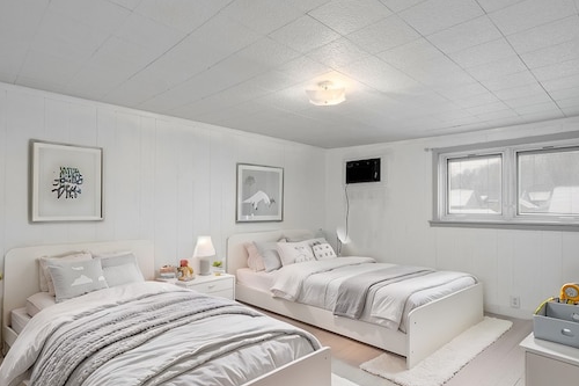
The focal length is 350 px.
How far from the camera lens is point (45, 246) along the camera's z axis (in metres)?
3.22

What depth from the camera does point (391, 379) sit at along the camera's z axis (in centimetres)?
271

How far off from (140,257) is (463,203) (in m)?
4.12

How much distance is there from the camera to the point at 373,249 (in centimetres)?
555

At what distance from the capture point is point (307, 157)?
19.5ft

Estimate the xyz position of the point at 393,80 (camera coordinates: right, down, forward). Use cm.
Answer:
(83, -90, 286)

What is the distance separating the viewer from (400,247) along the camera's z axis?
17.2 ft

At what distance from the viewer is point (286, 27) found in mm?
2048

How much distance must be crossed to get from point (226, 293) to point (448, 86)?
3171 millimetres

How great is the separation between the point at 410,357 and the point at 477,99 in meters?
2.39

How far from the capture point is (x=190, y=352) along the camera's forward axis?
174 cm

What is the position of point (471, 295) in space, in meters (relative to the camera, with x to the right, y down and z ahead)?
(2.00, 1.12, 3.88)

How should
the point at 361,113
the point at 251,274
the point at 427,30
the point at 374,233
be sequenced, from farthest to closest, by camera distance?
1. the point at 374,233
2. the point at 251,274
3. the point at 361,113
4. the point at 427,30

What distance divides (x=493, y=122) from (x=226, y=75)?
124 inches

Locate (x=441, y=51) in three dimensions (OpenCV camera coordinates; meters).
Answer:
(1.00, -0.92, 2.34)

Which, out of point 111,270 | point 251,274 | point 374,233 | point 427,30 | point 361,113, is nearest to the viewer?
point 427,30

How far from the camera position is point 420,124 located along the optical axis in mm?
4286

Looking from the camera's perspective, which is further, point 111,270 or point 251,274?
point 251,274

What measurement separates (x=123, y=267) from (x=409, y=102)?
3169mm

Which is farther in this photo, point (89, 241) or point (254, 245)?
point (254, 245)

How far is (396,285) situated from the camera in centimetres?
340

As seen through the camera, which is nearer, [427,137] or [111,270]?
[111,270]

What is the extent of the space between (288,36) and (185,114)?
2.20 m
